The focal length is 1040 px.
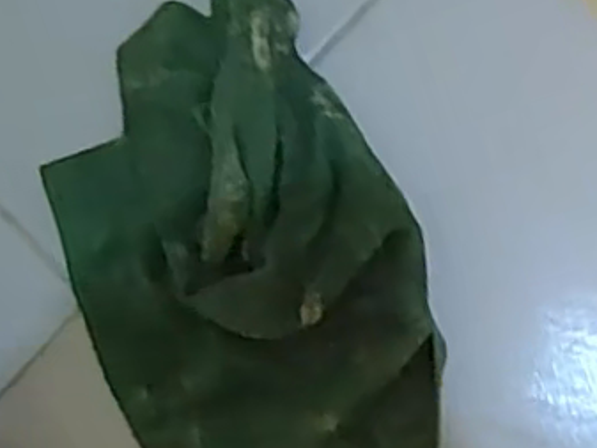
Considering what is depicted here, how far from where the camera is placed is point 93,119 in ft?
2.033

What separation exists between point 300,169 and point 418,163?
0.252 feet

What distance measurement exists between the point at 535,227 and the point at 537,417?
97 millimetres

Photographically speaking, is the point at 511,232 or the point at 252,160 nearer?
the point at 252,160

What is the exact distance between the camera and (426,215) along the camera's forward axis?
0.537 meters

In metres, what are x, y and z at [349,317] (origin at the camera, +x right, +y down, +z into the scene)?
(0.025, 0.045, 0.497)

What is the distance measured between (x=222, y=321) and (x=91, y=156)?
0.363ft

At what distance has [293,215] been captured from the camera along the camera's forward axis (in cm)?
48.9

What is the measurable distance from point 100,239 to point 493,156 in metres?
0.208

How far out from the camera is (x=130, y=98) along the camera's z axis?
0.529 m

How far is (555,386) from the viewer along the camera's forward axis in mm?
519

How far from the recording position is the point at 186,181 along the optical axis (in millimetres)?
520

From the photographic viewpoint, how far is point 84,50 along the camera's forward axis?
64.3 cm

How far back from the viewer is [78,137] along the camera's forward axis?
0.609m

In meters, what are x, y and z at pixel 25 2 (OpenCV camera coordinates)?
(-0.167, -0.136, 0.642)

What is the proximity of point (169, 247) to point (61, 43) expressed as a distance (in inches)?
7.52

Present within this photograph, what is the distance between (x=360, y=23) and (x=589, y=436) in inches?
9.48

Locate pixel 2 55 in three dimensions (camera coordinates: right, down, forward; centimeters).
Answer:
(-17.6, -10.0, 62.1)

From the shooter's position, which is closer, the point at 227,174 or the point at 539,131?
the point at 227,174

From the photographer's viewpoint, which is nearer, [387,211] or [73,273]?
[387,211]

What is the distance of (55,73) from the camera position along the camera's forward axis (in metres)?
0.628
